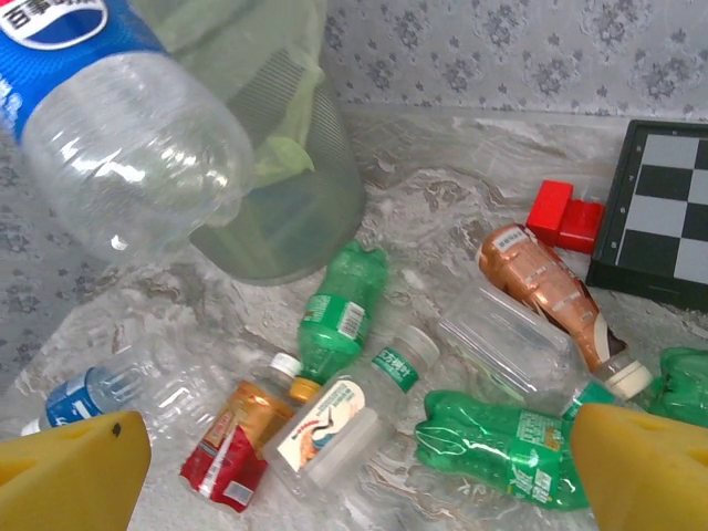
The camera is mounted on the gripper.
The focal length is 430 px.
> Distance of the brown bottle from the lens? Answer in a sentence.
From the viewpoint of this photo, the brown bottle is 34.9 centimeters away.
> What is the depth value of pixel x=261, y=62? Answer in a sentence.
Measured from the camera, pixel x=261, y=62 is 27.4 centimeters away.
